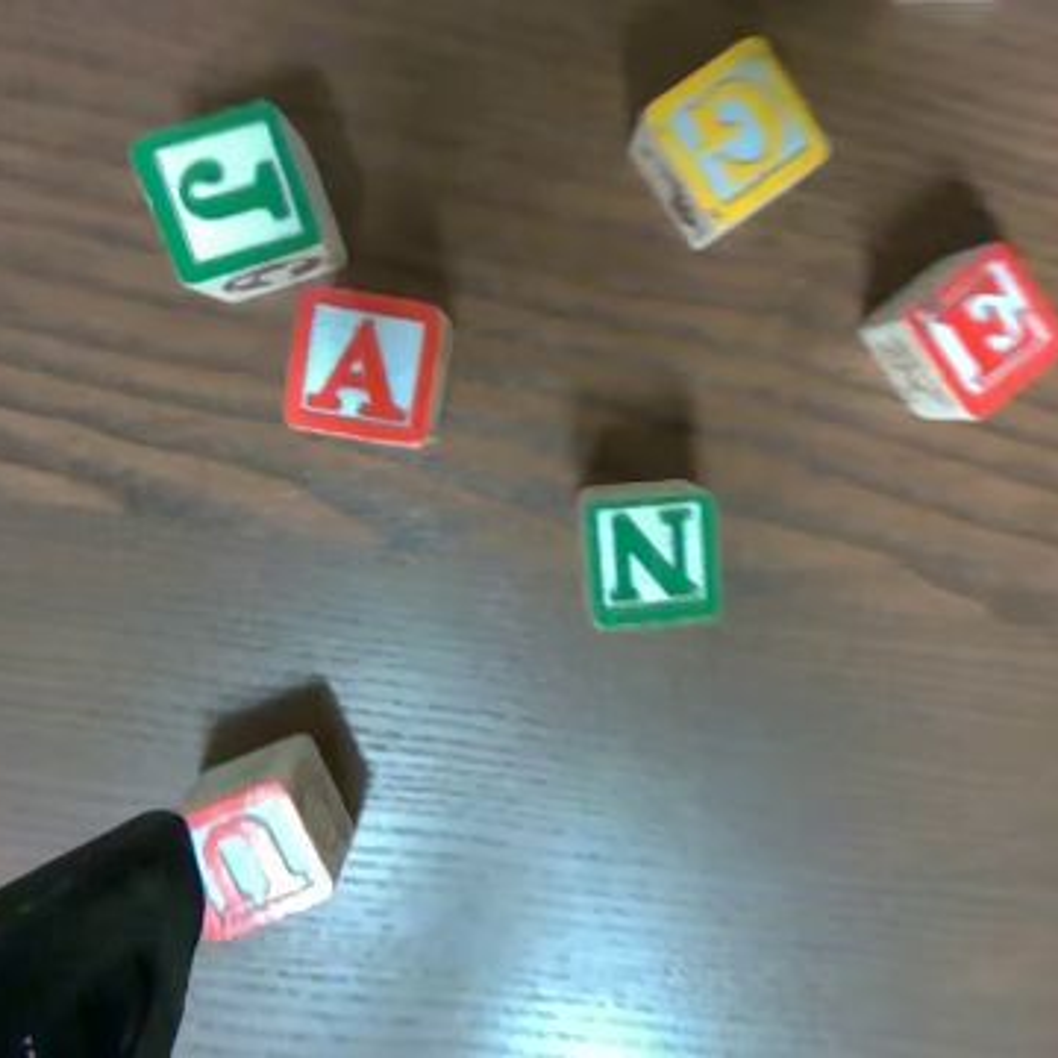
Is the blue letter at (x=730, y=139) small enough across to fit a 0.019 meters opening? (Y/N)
N

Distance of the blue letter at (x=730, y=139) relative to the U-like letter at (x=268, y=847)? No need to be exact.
About 0.18 meters

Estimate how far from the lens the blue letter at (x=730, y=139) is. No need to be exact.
About 0.20 meters

